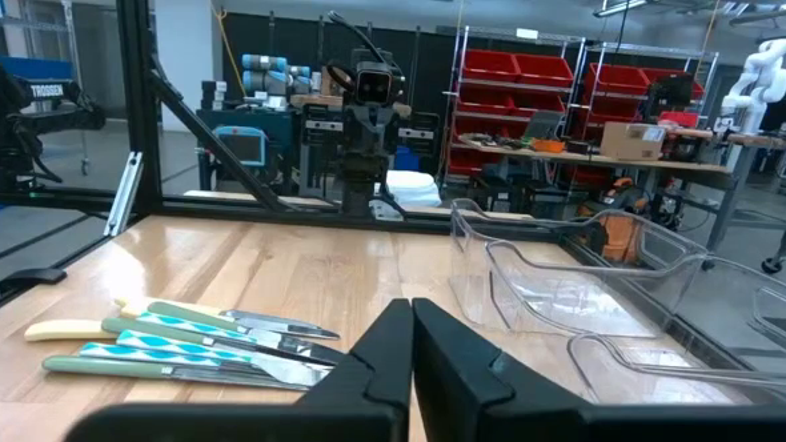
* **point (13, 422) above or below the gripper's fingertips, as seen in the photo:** Below
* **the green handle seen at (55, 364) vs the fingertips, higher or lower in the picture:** Lower
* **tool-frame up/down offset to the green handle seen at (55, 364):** Down 16 centimetres
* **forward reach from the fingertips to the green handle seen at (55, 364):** 19 centimetres
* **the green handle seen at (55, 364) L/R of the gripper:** Left
